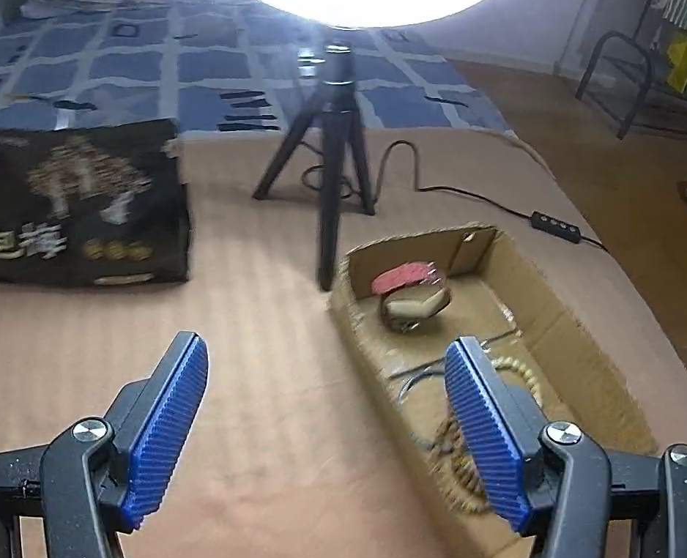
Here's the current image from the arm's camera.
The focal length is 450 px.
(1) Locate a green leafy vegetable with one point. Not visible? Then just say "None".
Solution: None
(2) From where the camera sits, does the spot at (98,397) lie nearer than the spot at (68,38)? (yes/no)
Solution: Yes.
